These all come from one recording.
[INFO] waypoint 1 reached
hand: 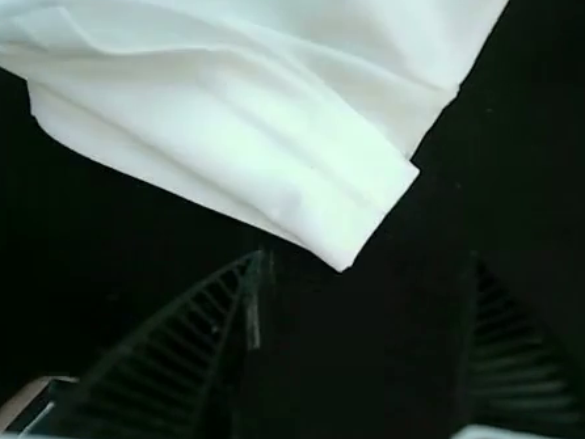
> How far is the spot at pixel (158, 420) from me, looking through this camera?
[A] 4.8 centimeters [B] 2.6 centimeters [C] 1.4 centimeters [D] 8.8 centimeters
D
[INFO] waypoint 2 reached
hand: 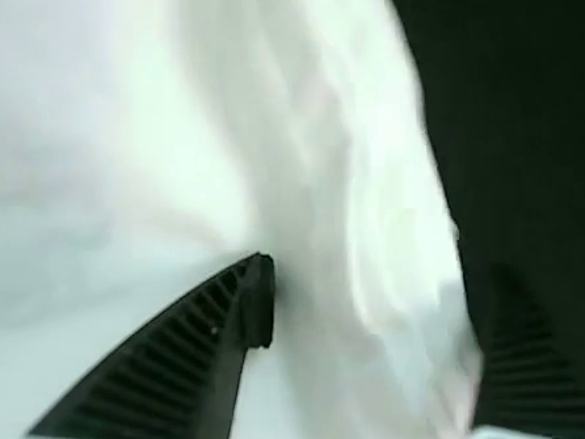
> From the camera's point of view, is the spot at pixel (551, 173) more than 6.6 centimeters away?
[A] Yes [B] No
A
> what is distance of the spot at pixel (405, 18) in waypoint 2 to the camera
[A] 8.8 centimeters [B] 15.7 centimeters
B
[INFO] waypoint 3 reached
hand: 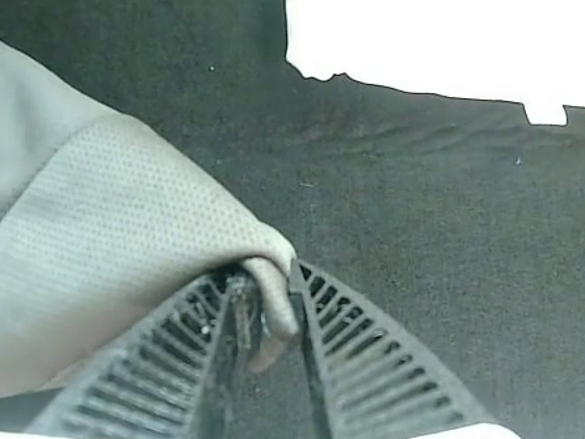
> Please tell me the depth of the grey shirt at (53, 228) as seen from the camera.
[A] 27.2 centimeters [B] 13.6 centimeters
B
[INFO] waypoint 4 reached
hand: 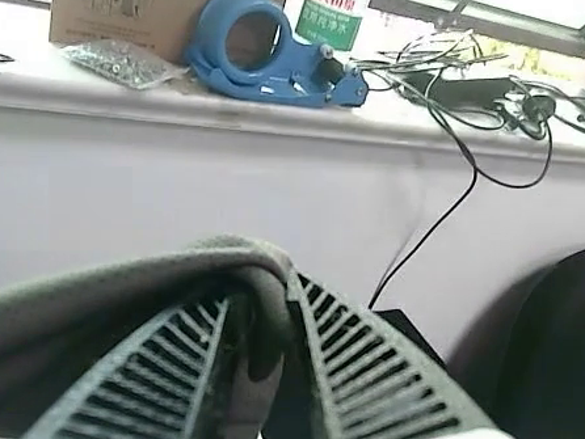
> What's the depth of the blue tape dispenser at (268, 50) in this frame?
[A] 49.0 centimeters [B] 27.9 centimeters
A
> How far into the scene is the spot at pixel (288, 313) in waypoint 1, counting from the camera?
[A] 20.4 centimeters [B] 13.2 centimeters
A
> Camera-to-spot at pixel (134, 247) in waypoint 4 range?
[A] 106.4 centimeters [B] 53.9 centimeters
B
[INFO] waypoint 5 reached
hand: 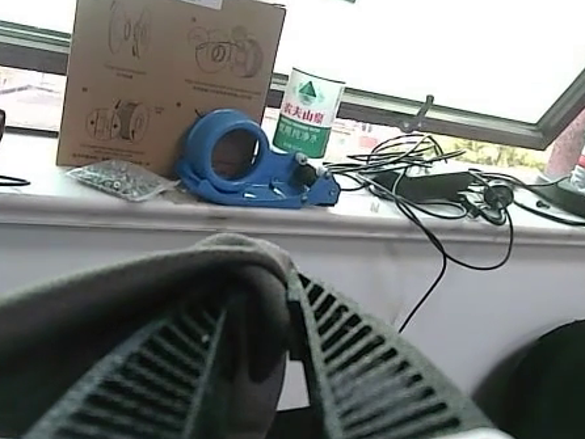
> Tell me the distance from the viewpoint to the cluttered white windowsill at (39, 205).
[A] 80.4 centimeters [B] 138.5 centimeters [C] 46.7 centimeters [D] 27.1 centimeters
C
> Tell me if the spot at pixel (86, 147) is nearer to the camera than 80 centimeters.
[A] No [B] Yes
B
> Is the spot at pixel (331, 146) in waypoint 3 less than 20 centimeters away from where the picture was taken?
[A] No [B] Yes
A
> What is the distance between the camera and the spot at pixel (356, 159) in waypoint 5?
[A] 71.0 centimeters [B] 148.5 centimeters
A
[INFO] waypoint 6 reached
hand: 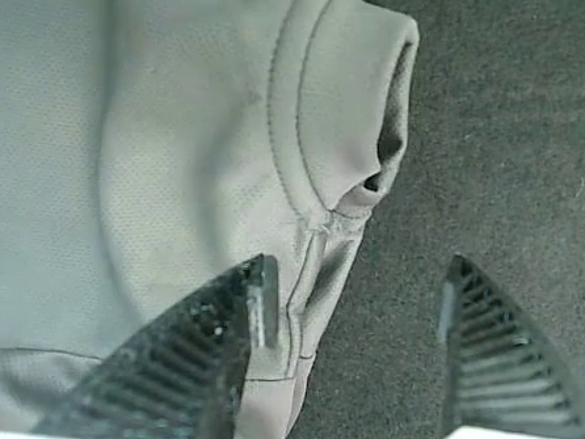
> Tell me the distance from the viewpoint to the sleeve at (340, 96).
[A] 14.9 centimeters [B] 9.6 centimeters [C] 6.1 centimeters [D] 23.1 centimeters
A
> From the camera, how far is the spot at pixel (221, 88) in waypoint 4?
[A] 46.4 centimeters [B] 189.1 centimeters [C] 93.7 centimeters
A
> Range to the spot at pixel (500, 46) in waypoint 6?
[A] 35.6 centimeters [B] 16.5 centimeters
B
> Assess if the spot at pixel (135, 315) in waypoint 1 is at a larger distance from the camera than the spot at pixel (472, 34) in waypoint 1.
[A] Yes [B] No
A
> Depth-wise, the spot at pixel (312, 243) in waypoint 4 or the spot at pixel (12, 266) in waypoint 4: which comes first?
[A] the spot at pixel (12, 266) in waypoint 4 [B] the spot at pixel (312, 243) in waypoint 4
A
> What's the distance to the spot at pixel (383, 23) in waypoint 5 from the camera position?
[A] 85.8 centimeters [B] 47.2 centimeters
A
